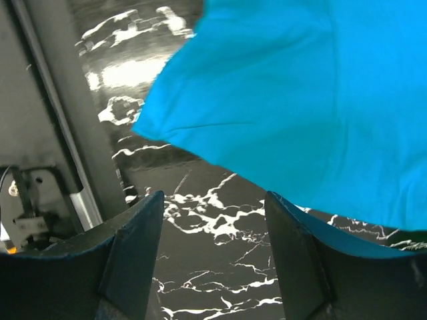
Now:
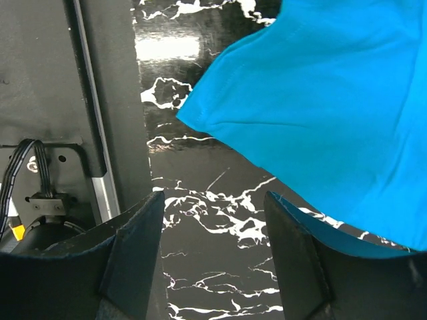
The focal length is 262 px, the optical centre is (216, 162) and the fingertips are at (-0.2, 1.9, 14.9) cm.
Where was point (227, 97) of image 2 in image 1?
[174, 105]
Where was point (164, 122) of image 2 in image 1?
[124, 136]
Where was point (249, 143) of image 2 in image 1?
[203, 144]
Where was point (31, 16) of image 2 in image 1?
out of view
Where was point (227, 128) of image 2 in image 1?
[181, 134]
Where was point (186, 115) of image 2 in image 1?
[141, 127]
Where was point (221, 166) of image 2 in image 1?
[183, 169]
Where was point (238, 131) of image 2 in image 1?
[191, 135]
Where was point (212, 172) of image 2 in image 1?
[176, 176]
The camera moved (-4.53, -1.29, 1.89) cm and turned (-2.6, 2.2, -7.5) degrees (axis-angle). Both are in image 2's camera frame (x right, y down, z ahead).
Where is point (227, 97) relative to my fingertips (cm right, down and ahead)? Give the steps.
In image 1: (174, 105)
Lens distortion: small
Without the rotation = (174, 105) rotated by (2.6, -2.2, 7.5) degrees = (172, 86)
Parallax in x = 172 - 227 = -55 px
Pixels from centre = 172 - 216 = -44 px
Depth = (focal length * move right - pixels from centre * move ahead) / parallax = (262 * (-4.53) - (-44) * 1.89) / (-55) = (-1186.86 - (-83.16)) / (-55) = -1103.7 / (-55) = 20.1 cm
Right of the camera = (x - centre x) * depth / focal length = (227 - 216) * 20.1 / 262 = 0.8 cm
Down from the camera = (y - centre y) * depth / focal length = (97 - 162) * 20.1 / 262 = -5.0 cm
Offset = (right, down, depth) - fingertips = (0.8, -5.0, 20.1) - (-0.2, 1.9, 14.9) = (1.0, -6.9, 5.2) cm
If I closed now, would that point be between the fingertips? no
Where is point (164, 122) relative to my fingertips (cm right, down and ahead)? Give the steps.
In image 1: (124, 136)
Lens distortion: small
Without the rotation = (124, 136) rotated by (2.6, -2.2, 7.5) degrees = (117, 111)
Parallax in x = 117 - 164 = -47 px
Pixels from centre = 117 - 216 = -99 px
Depth = (focal length * move right - pixels from centre * move ahead) / parallax = (262 * (-4.53) - (-99) * 1.89) / (-47) = (-1186.86 - (-187.11)) / (-47) = -999.75 / (-47) = 21.3 cm
Right of the camera = (x - centre x) * depth / focal length = (164 - 216) * 21.3 / 262 = -4.2 cm
Down from the camera = (y - centre y) * depth / focal length = (122 - 162) * 21.3 / 262 = -3.3 cm
Offset = (right, down, depth) - fingertips = (-4.2, -3.3, 21.3) - (-0.2, 1.9, 14.9) = (-4.0, -5.2, 6.4) cm
If I closed now, would that point be between the fingertips? no
